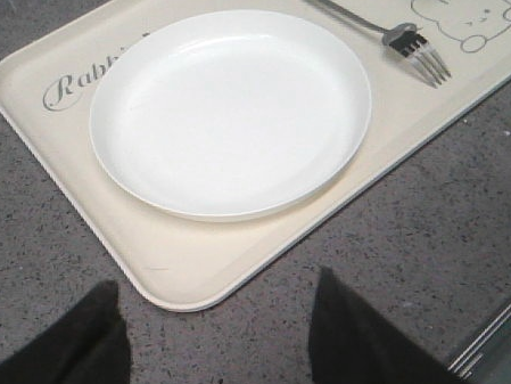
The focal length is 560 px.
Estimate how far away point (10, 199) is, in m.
0.36
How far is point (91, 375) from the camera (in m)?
0.09
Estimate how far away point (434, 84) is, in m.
0.37
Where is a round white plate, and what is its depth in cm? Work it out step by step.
Location: (227, 115)
Edges: (90, 115), (369, 115)
Span in the image = 369 - 90 = 279 px
Real span ~ 18.0 cm
Depth = focal length * real span / span in the image = 560 * 18.0 / 279 = 36.1 cm
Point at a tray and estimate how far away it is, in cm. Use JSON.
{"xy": [183, 263], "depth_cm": 31.6}
